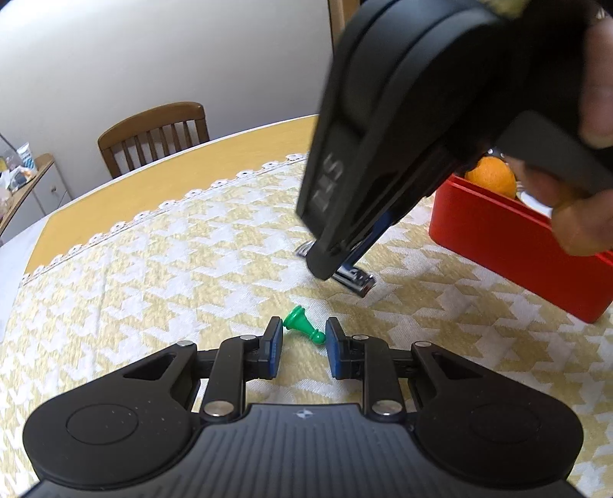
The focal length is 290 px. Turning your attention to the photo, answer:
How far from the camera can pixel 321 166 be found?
2.81 inches

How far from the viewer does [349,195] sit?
6.9cm

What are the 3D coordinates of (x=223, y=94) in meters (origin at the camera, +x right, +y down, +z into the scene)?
(-0.321, -0.649, 0.995)

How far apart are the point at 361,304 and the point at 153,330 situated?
0.152 m

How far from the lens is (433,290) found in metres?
0.189

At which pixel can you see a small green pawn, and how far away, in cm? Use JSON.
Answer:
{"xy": [304, 324], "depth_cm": 16.7}

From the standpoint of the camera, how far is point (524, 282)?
0.174 m

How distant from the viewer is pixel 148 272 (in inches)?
9.18

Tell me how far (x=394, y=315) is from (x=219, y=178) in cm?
27.7

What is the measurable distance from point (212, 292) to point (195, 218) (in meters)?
0.114

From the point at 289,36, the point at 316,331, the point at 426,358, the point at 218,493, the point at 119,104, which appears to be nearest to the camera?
the point at 218,493

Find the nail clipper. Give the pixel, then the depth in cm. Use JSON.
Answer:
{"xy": [354, 277], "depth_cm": 15.5}

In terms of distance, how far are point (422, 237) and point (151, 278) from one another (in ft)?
0.783

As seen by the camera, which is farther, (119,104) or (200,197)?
(119,104)

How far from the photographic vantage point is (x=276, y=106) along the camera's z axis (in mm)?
1134

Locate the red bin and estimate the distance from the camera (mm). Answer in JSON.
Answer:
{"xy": [509, 245], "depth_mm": 171}

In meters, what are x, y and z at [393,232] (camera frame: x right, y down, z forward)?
(0.078, -0.020, 0.241)

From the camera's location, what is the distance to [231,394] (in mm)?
67

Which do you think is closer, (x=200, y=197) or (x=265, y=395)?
(x=265, y=395)

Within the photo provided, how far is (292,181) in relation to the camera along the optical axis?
322 millimetres
